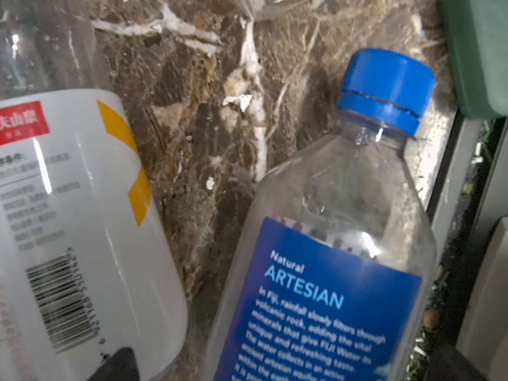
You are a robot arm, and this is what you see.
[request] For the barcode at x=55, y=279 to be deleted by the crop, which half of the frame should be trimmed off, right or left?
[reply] left
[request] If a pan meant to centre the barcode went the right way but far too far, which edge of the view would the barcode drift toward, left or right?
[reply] right
